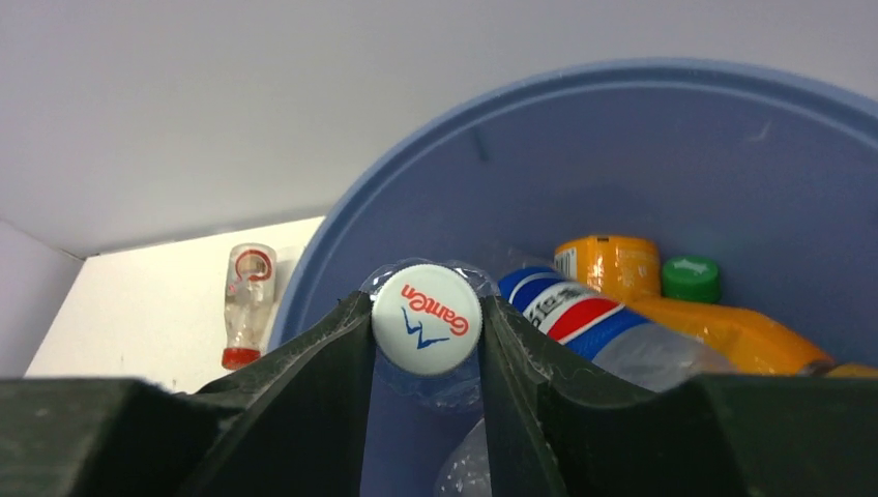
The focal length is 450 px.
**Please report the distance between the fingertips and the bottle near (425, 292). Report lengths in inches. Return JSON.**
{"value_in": 1.2}

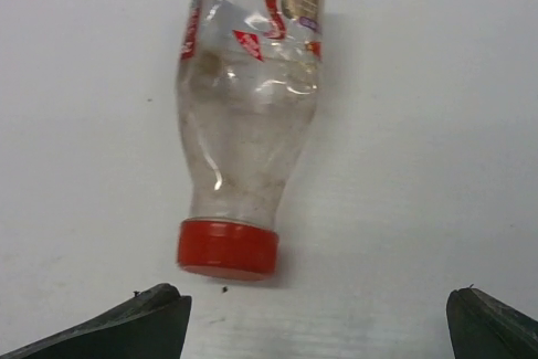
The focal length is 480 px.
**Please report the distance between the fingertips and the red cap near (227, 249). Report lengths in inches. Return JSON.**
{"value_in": 1.9}

